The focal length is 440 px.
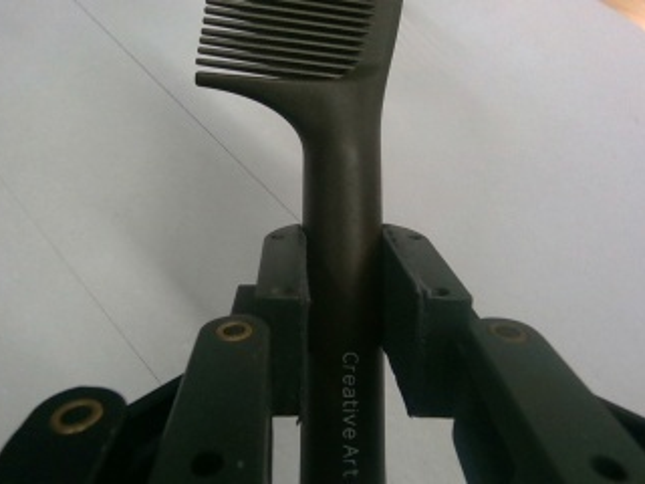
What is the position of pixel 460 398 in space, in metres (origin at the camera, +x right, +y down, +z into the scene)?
(0.022, 0.026, 0.072)

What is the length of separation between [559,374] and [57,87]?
0.255 metres

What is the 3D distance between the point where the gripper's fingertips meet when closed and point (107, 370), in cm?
11.3

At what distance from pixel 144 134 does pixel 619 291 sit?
0.252 m

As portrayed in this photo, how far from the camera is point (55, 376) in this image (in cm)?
16.4

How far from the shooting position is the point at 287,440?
16.9 centimetres

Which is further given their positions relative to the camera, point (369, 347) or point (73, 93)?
point (73, 93)

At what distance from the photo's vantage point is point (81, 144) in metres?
0.210

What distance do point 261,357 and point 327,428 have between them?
0.028 meters

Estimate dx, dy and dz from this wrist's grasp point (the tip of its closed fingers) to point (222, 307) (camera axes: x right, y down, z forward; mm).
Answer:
(-46, 22, 74)

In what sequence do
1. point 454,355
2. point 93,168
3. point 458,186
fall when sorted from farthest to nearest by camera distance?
point 458,186
point 93,168
point 454,355

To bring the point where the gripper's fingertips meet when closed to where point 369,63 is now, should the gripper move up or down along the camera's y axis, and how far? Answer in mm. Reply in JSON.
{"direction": "up", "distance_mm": 44}

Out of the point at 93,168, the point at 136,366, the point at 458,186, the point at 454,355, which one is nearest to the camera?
the point at 454,355

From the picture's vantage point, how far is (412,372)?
76 mm

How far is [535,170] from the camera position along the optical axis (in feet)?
0.824

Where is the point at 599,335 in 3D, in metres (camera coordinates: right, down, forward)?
(0.130, 0.044, 0.211)

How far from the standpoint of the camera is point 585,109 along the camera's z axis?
0.923 ft

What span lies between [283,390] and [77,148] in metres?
0.190

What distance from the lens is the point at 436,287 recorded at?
0.076 meters

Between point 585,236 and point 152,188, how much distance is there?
22.3cm

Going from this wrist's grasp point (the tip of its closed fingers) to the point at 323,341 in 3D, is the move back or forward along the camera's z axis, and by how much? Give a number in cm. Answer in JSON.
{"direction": "back", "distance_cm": 2.5}

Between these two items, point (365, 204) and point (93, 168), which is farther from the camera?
point (93, 168)

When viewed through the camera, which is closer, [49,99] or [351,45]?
[351,45]

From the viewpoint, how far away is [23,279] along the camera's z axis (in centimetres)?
17.8

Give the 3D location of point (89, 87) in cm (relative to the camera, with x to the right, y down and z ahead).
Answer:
(-12.4, -8.2, 22.6)

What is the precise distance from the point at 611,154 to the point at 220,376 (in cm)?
28.7

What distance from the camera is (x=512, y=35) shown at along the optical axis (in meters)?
0.303
